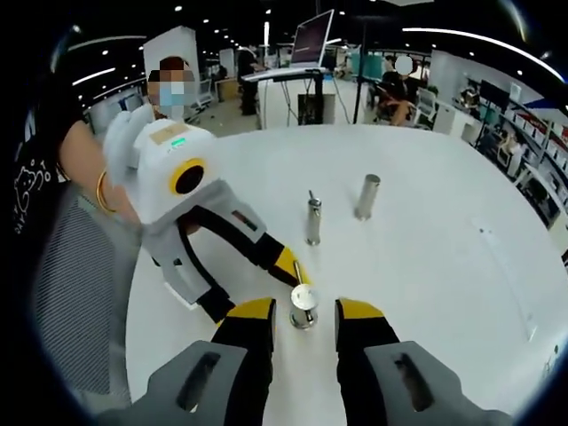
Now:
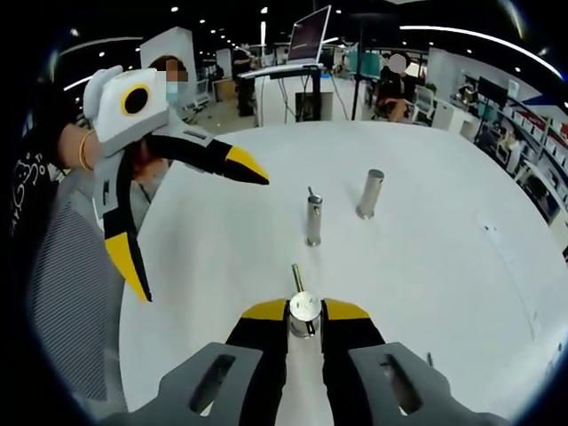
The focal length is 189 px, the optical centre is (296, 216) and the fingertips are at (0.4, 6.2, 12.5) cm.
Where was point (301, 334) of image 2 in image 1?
[300, 325]
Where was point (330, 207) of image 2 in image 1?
[329, 208]
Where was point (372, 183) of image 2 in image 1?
[369, 187]
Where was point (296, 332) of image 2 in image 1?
[296, 324]
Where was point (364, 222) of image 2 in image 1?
[361, 223]
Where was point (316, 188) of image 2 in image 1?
[316, 191]
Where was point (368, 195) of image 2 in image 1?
[365, 198]
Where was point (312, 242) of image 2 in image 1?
[312, 241]
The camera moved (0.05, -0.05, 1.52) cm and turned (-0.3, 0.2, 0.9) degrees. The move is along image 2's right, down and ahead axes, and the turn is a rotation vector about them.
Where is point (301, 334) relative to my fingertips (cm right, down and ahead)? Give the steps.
Match in image 1: (300, 325)
Lens distortion: too large to triangulate
Depth by eye ≈ 13.2 cm
Right of the camera ≈ 0.4 cm
Down from the camera ≈ 9.6 cm
Offset = (right, down, depth) − fingertips = (0.4, 9.6, 13.2) − (0.4, 6.2, 12.5) = (0.0, 3.4, 0.7) cm
Between the fingers? no
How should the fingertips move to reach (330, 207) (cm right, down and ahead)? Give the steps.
Match in image 1: (329, 208)
Lens distortion: small
Corrected for the turn = (329, 208) rotated by (0.3, -0.2, -0.9) degrees = (328, 207)
Disparity in x = 328 − 330 = -2 px, too small to triangulate
Depth by eye ≈ 25.1 cm
Right of the camera ≈ 4.7 cm
Down from the camera ≈ -1.3 cm
Offset = (right, down, depth) − fingertips = (4.7, -1.3, 25.1) − (0.4, 6.2, 12.5) = (4.3, -7.5, 12.6) cm
Between the fingers? no
